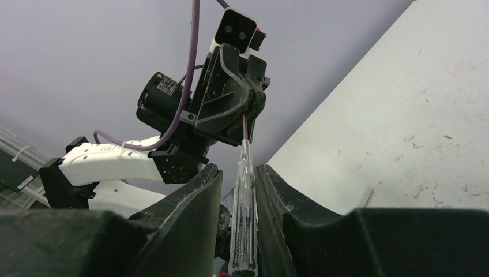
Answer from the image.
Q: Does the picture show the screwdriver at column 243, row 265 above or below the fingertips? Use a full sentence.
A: In the picture, the screwdriver at column 243, row 265 is below the fingertips.
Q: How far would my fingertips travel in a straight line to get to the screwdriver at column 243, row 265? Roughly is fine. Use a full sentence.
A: Distance from the claw tips to the screwdriver at column 243, row 265 is estimated at 6 centimeters.
